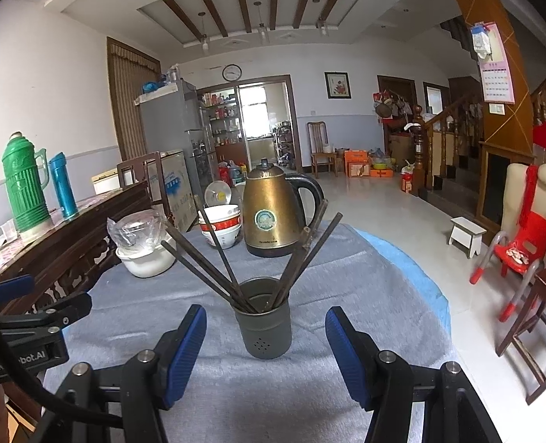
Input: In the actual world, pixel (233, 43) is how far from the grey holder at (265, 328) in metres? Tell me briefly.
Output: 4.69 m
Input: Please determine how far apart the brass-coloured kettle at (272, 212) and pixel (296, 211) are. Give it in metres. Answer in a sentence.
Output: It comes to 0.07 m.
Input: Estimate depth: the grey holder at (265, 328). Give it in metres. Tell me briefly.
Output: Looks like 0.29 m.
